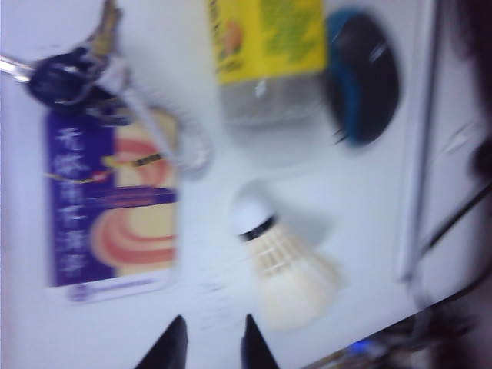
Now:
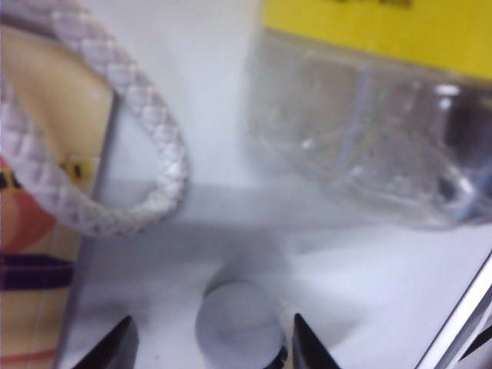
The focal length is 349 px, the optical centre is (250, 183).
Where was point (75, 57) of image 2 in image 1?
[162, 113]
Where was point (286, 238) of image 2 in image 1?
[265, 177]
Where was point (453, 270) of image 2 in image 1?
[389, 189]
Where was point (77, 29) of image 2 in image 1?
[162, 104]
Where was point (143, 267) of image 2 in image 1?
[202, 197]
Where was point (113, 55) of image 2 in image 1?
[173, 109]
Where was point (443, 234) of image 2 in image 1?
[364, 164]
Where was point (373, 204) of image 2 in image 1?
[306, 152]
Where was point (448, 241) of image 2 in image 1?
[371, 168]
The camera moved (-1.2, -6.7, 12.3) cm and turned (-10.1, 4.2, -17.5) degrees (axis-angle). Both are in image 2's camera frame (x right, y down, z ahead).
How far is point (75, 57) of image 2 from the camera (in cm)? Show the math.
Same point in image 1: (162, 113)
Lens distortion: small
Corrected for the turn = (162, 113) rotated by (10.1, -4.2, 17.5) degrees = (166, 15)
Shift in x = 166 - 75 = 91 px
Pixels from centre = 166 - 250 = -84 px
Depth = (focal length * move right - pixels from centre * move ahead) / shift = (349 * (-1.2) - (-84) * 12.3) / 91 = (-418.8 - (-1033.2)) / 91 = 614.4 / 91 = 6.8 cm
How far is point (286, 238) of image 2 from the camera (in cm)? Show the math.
Same point in image 1: (265, 177)
Lens distortion: small
Corrected for the turn = (265, 177) rotated by (10.1, -4.2, 17.5) degrees = (250, 117)
Shift in y = 117 - 238 = -121 px
Pixels from centre = 117 - 183 = -66 px
Depth = (focal length * move down - pixels from centre * move ahead) / shift = (349 * (-6.7) - (-66) * 12.3) / (-121) = (-2338.3 - (-811.8)) / (-121) = -1526.5 / (-121) = 12.6 cm
